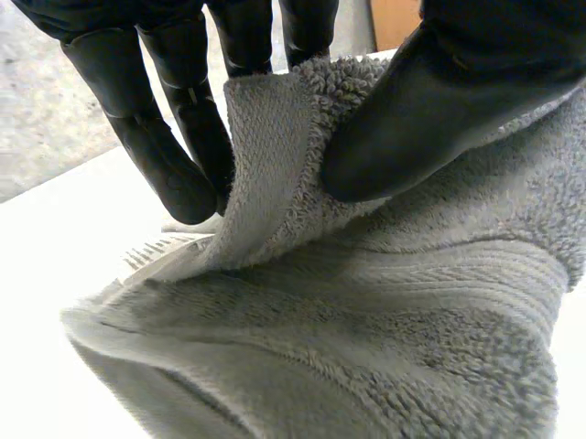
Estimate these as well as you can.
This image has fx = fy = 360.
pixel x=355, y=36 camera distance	1176 mm
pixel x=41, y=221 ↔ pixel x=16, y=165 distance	218 mm
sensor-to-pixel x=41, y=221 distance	382 mm
